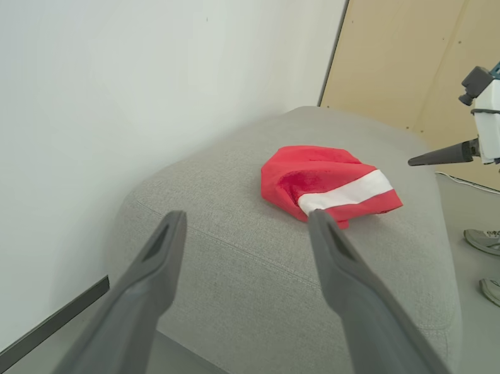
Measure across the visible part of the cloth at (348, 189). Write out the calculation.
Actual span ≈ 20.9 cm
Edges: (261, 175), (399, 198)
Span in the image = sqrt((399 - 261)^2 + (198 - 175)^2) = 140 px
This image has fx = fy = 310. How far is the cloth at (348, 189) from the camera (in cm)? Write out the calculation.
Depth = focal length * actual span / span in the image = 310 * 20.9 / 140 = 46.3 cm
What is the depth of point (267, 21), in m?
0.922
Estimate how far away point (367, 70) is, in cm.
157.9
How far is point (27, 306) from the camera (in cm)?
53.0
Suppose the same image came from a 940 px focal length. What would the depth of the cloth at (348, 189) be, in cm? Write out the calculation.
Depth = focal length * actual span / span in the image = 940 * 20.9 / 140 = 140.3 cm
